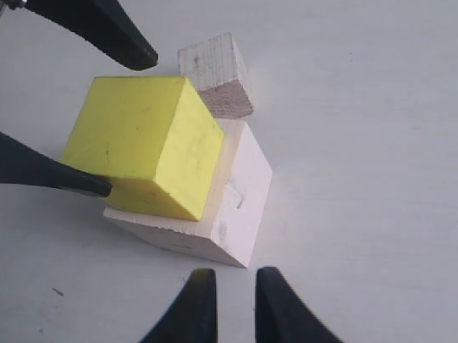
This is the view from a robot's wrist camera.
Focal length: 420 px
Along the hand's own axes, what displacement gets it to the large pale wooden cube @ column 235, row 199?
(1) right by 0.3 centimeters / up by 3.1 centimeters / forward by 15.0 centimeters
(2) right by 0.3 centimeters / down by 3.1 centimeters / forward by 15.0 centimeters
2
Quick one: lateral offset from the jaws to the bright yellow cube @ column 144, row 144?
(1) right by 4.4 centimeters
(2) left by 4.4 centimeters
2
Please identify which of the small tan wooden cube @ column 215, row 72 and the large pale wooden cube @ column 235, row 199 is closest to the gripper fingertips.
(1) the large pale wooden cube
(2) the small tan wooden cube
1
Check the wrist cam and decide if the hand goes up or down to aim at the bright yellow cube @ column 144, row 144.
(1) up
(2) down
1
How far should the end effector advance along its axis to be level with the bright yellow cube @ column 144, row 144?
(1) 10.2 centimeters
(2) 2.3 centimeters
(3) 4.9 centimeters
1
